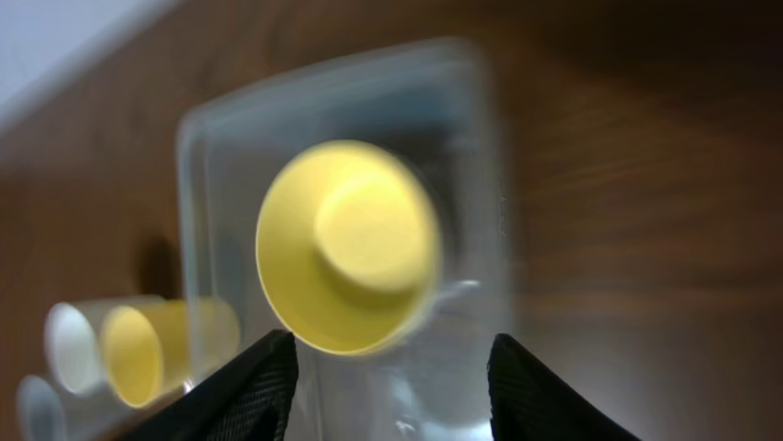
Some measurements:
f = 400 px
> What up/down adjustment of the end effector, in its own frame, centers it on the container at column 398, row 98? (Unit: centimetres) Answer in JSON. Positive means down.
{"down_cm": -3.3}
> if the hand moves 30 centimeters straight ahead, does it still fall short of the container at column 398, row 98
Answer in JSON.
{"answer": false}
> How far must the end effector move forward until its tips are level with the yellow bowl at column 349, row 249? (Unit: centimetres) Answer in JSON.
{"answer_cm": 15.7}
